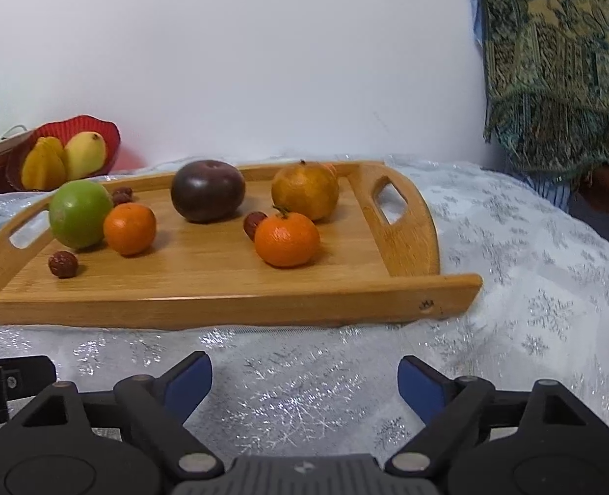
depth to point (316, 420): 0.147m
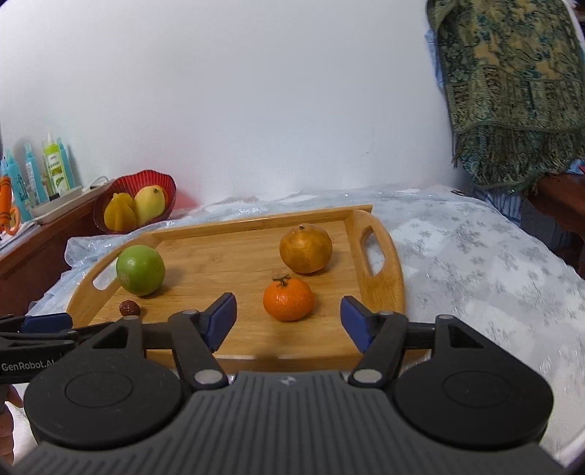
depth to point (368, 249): 0.305m
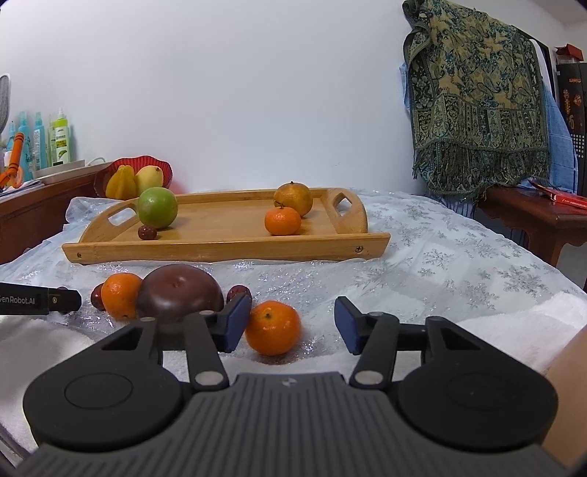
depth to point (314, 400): 0.050m
